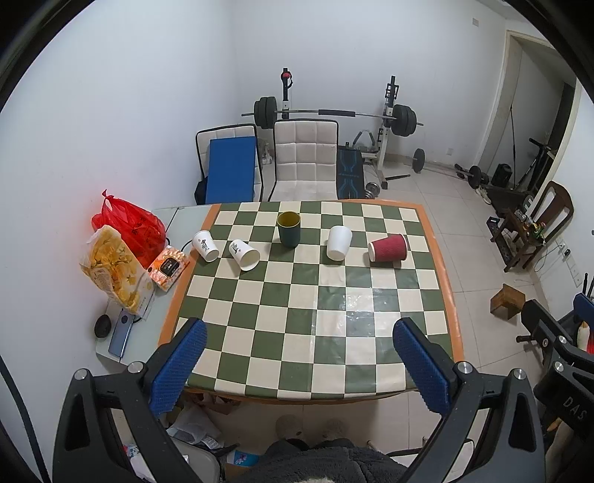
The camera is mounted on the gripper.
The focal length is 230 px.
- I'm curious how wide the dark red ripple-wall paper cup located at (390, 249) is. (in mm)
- Roughly 72 mm.
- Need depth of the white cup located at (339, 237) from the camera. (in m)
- Roughly 0.683 m.
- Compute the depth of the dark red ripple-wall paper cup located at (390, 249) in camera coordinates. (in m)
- Roughly 0.651 m.
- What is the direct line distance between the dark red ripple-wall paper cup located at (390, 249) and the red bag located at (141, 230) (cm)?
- Roughly 82.7 cm.
